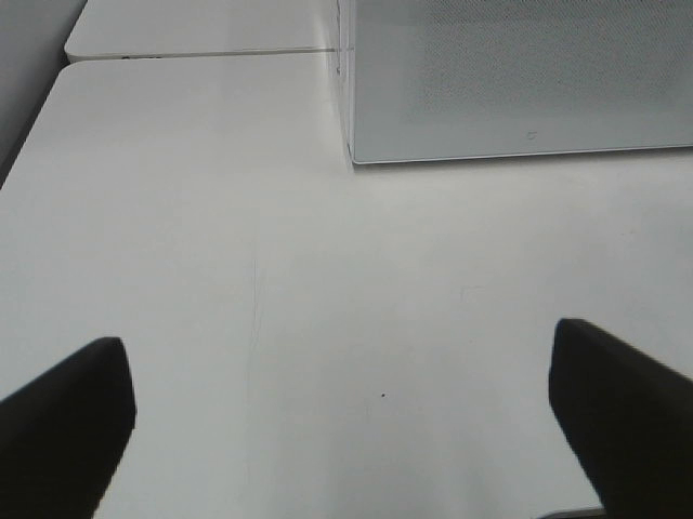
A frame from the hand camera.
- pixel 367,292 observed depth: 44.7 centimetres
- camera depth of pixel 615,386: 9.7 centimetres
- pixel 299,225 distance from lens: 49.7 centimetres
- pixel 663,39 to pixel 207,224 dist: 42.6 centimetres
- more remote of pixel 602,308 and pixel 75,207: Pixel 75,207
- pixel 663,39 depth value: 45.1 centimetres
- pixel 207,224 distance from lens: 49.9 centimetres
- pixel 367,292 to pixel 299,225 dist: 9.8 centimetres
